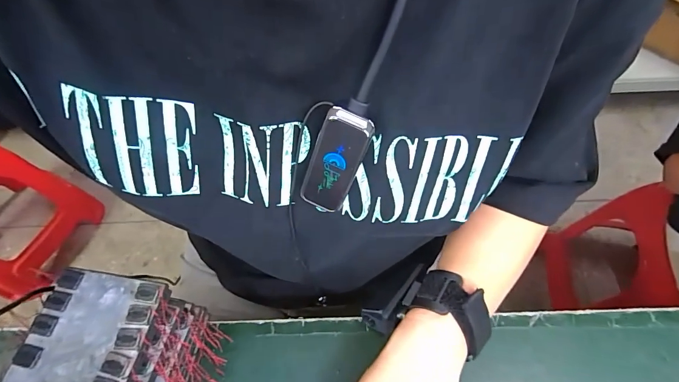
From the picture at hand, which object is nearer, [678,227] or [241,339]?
[241,339]

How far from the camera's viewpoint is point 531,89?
19.6 centimetres

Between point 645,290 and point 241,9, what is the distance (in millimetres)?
856

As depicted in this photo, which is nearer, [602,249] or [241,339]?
[241,339]

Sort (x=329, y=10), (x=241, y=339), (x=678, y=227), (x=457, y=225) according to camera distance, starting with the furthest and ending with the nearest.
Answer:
1. (x=678, y=227)
2. (x=241, y=339)
3. (x=457, y=225)
4. (x=329, y=10)

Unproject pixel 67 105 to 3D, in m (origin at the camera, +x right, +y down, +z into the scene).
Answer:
(-0.139, -0.044, 0.183)

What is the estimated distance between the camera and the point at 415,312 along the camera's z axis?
0.847ft

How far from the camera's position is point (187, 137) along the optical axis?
205mm

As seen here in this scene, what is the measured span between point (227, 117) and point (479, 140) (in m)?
0.145

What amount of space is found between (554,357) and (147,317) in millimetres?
355

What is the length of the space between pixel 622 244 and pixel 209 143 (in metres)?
1.259

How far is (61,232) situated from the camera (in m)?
1.069

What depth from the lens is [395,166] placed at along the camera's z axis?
8.14 inches

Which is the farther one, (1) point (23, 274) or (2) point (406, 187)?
(1) point (23, 274)

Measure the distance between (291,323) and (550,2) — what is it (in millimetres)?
296

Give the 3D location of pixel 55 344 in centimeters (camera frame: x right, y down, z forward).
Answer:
(-19.1, 10.3, 24.1)

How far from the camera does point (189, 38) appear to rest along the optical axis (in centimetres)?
16.2

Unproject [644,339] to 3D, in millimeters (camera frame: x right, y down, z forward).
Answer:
(258, 126, 303)

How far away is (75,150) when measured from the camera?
0.650 feet

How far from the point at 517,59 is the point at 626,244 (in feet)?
3.799

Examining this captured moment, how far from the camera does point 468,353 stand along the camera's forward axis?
257mm

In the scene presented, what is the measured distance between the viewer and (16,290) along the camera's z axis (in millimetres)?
989

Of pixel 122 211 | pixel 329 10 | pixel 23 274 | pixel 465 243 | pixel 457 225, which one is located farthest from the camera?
pixel 122 211
